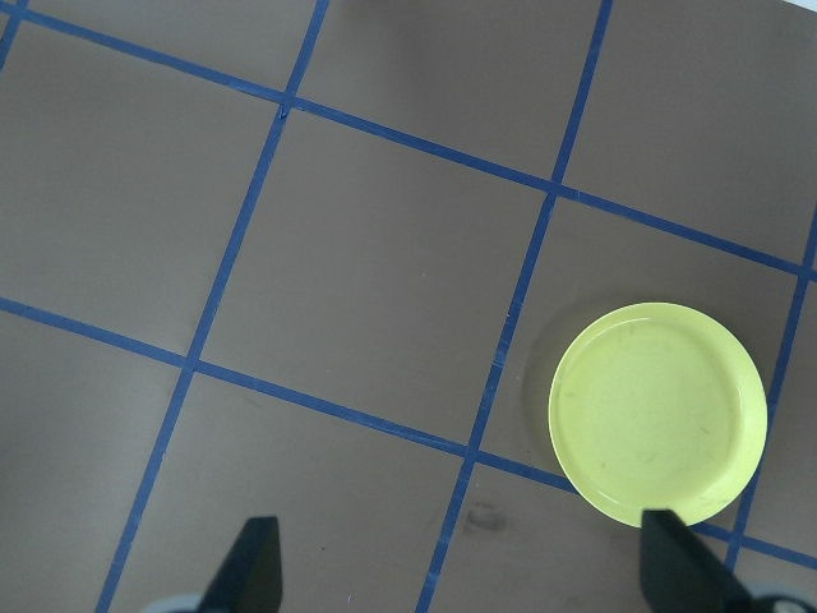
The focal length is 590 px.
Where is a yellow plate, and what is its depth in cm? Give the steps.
Location: (659, 411)
Edges: (548, 415), (766, 415)
Size in the image = 766 - 548 = 218 px
Physical size: about 18.4 cm
Distance = focal length * physical size / size in the image = 590 * 18.4 / 218 = 49.8 cm
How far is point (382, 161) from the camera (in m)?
0.505
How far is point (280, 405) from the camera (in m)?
0.486
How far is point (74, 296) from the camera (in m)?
0.485
